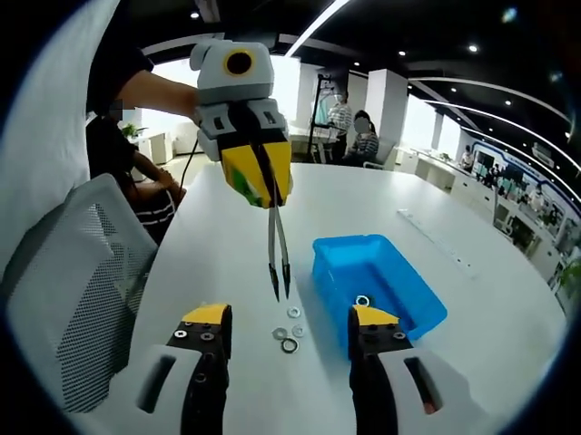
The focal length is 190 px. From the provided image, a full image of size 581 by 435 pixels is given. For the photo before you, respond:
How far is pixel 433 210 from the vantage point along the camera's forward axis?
0.54 meters

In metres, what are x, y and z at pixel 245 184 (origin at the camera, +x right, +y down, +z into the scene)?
(-0.028, -0.023, 0.115)

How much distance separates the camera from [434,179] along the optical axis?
8.495 ft

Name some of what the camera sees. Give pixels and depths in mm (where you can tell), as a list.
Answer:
- tweezers [272, 243]
- single washer [363, 300]: 224 mm

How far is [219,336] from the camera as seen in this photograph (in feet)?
0.23

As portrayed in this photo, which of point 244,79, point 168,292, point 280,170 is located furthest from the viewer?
point 168,292

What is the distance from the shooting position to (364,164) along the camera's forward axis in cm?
206.5

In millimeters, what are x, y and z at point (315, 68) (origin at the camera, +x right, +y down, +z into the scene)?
(540, -3479, 3305)

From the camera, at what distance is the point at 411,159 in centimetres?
262.0

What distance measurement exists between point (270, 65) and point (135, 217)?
0.962 feet

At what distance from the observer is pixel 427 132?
3920mm

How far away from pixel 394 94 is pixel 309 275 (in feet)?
15.27

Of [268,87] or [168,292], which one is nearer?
[268,87]

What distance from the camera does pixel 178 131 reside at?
347.8 cm

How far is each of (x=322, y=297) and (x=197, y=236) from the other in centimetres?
23.4

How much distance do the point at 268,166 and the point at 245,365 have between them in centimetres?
18.2

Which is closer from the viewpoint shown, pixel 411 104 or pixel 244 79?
pixel 244 79

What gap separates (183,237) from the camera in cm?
30.5
